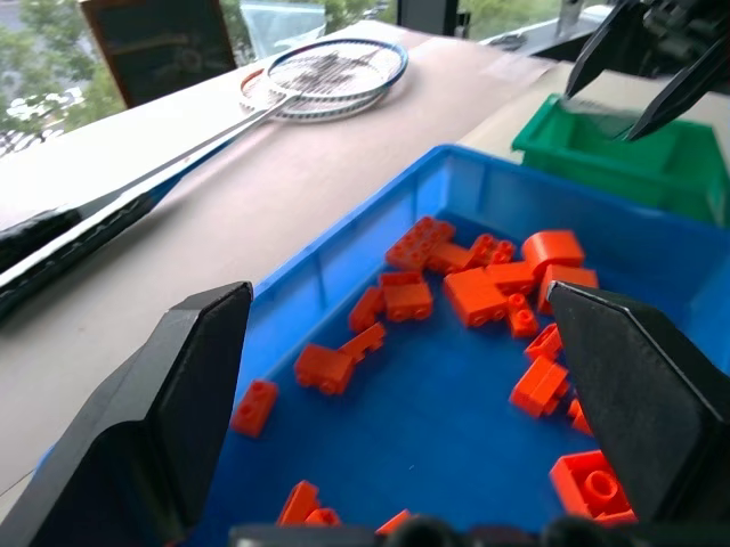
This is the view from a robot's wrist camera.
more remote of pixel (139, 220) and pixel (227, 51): pixel (227, 51)
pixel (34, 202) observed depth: 40.1cm
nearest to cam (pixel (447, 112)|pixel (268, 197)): pixel (268, 197)
